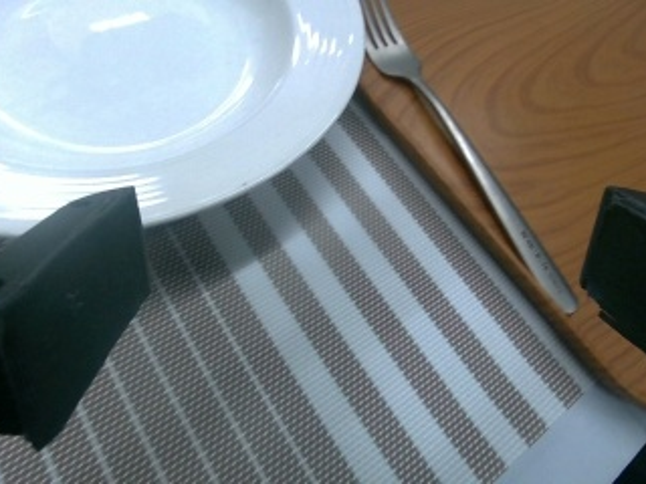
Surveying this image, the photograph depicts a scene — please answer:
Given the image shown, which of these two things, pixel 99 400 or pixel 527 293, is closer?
pixel 99 400

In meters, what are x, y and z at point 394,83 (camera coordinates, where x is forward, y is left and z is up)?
(0.221, -0.036, 0.080)

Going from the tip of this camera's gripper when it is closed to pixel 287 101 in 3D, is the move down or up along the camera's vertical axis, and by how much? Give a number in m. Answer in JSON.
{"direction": "up", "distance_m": 0.050}

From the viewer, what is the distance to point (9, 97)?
0.182 meters

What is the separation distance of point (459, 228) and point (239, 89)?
0.384 ft

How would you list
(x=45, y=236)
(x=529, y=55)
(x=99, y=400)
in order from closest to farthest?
(x=45, y=236), (x=99, y=400), (x=529, y=55)

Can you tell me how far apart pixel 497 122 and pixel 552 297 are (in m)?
0.094

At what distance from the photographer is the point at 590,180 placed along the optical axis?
8.24 inches

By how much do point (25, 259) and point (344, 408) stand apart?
116mm

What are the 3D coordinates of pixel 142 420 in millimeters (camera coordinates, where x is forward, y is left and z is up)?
(142, 58, -58)

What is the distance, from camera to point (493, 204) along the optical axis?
0.191 metres

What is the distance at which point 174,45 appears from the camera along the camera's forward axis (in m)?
0.208

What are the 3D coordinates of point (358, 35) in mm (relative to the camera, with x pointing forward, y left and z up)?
(187, -15, 89)

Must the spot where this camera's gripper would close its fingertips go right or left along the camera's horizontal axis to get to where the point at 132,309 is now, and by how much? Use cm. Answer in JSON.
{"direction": "left", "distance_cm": 4.4}

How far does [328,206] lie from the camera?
18.7cm

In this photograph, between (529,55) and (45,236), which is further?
(529,55)

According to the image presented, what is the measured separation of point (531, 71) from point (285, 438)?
22.5 cm

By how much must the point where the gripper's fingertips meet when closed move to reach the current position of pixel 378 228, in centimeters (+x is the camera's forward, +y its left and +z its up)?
(7.8, -1.5, 0.1)

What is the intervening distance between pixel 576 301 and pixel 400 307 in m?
0.074

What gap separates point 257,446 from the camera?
143 millimetres

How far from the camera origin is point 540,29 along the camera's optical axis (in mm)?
256

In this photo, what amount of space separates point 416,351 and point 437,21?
0.189 meters

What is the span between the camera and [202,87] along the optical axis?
19.9 cm

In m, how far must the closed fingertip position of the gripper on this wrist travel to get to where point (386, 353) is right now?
0.074

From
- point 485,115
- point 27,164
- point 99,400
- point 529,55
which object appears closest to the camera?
point 99,400

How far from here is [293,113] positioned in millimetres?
167

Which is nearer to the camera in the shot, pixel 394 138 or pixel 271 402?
pixel 271 402
